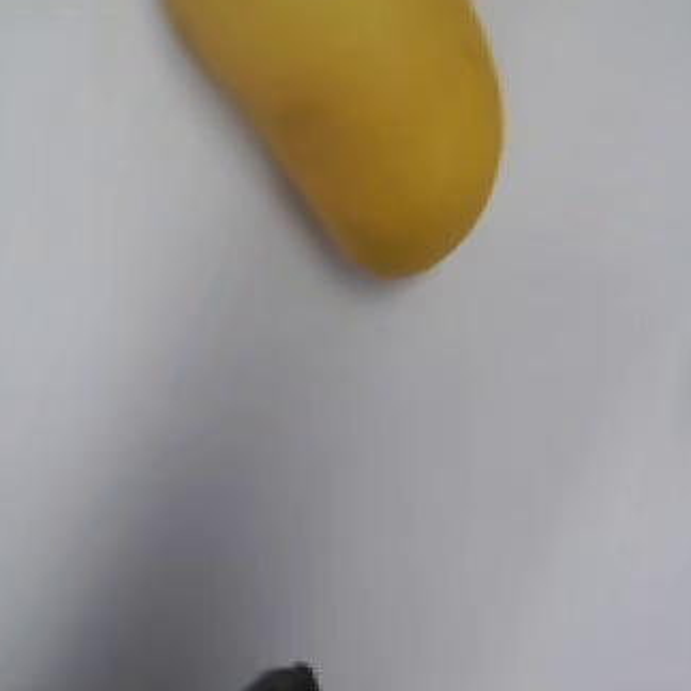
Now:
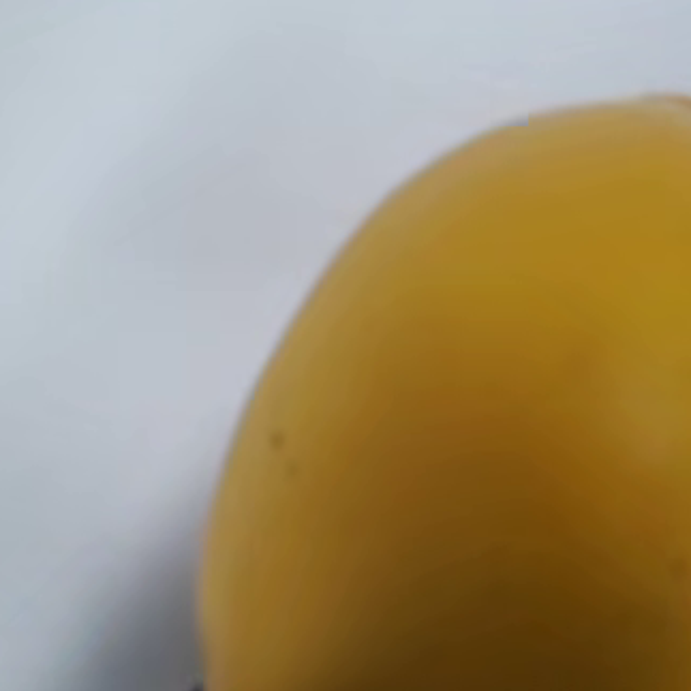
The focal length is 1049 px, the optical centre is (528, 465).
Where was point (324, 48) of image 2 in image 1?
out of view
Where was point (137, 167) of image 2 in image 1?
out of view
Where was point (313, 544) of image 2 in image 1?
out of view
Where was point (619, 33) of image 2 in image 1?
out of view
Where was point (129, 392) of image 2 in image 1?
out of view
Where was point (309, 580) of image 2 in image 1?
out of view
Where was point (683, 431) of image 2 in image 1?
out of view
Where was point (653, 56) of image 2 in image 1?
out of view
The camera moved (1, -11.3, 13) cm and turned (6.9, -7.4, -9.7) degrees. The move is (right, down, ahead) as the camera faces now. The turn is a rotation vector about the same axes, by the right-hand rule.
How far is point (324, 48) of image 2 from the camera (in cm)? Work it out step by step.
Match in image 1: out of view, so can't triangulate
Depth by eye ≈ 13.7 cm
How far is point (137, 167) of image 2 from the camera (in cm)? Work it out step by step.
Match in image 1: out of view, so can't triangulate
Depth by eye ≈ 13.6 cm
